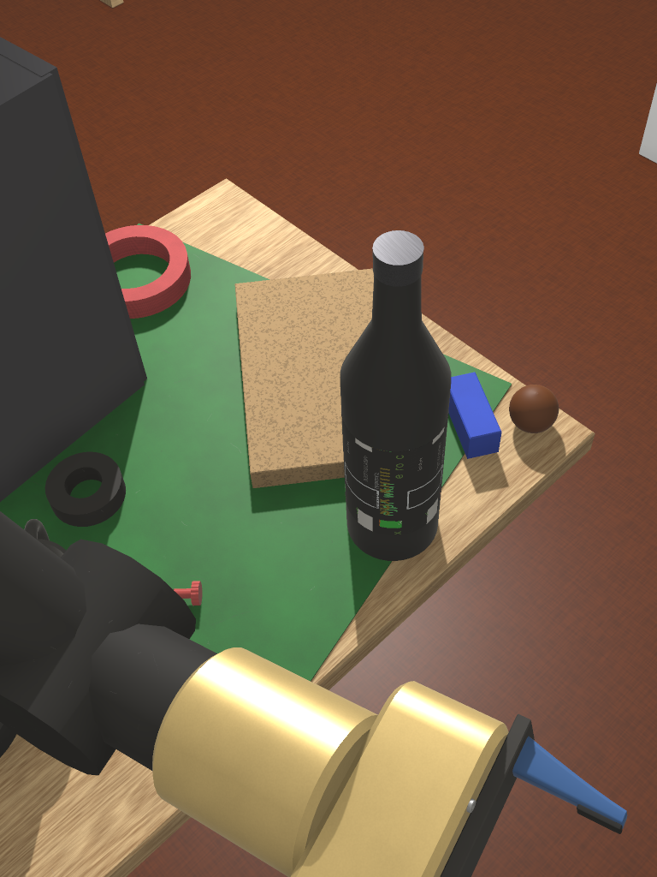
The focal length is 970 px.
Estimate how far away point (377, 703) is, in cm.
162.6
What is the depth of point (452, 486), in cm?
83.3
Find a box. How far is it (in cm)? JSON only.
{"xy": [298, 371], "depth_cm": 88.5}
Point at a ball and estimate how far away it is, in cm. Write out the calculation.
Pixel: (534, 408)
Edges: (509, 408), (558, 408)
Apparent span = 558 − 509 = 49 px
Physical span ≈ 4.1 cm
Distance from the camera = focal length × physical span / apparent span = 970 × 4.1 / 49 = 81.2 cm
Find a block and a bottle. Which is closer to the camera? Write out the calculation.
Block: pixel (473, 416), depth ≈ 83.7 cm
Bottle: pixel (394, 412), depth ≈ 63.9 cm
Comparison: 63.9 < 83.7
Answer: bottle
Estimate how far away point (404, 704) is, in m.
0.375
